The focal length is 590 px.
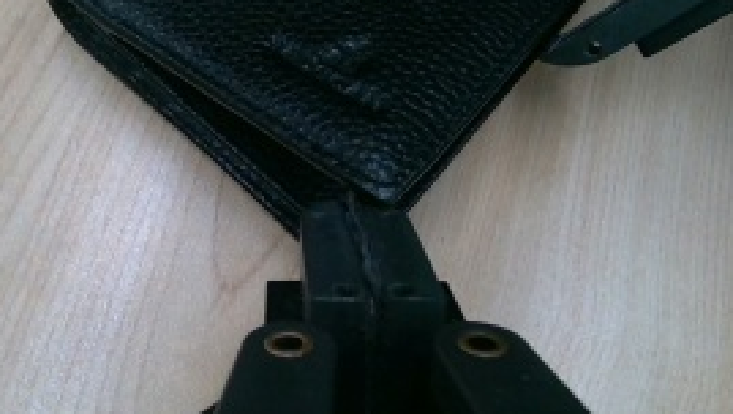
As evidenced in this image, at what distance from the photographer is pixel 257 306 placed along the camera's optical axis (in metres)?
0.130

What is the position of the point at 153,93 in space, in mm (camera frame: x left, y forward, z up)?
(48, 130, 26)

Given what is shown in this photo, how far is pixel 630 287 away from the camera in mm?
158

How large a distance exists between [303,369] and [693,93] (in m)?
0.162

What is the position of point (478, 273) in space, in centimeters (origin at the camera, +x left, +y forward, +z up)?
(-2.6, 14.7, -1.6)

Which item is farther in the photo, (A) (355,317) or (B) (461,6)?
(B) (461,6)

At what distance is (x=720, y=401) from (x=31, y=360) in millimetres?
162

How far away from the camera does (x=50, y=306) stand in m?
0.118

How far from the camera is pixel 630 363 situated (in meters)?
0.152

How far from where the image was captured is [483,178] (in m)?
0.156

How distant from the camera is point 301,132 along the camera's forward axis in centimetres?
9.5

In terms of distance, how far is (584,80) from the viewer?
0.174 metres

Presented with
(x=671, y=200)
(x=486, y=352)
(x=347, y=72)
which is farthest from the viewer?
(x=671, y=200)

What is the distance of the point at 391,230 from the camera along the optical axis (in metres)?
0.090

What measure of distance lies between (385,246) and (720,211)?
12.7 cm

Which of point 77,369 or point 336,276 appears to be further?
point 77,369

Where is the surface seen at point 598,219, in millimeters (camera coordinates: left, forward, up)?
(-59, 161, -3)

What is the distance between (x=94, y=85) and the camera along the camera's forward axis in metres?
0.134

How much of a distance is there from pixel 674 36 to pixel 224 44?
101 millimetres

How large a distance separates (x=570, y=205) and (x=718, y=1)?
0.178ft

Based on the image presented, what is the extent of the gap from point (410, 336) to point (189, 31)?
0.206 feet

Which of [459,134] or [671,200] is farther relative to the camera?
[671,200]

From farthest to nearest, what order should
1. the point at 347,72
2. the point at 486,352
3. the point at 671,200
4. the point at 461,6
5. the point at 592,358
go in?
1. the point at 671,200
2. the point at 592,358
3. the point at 461,6
4. the point at 347,72
5. the point at 486,352
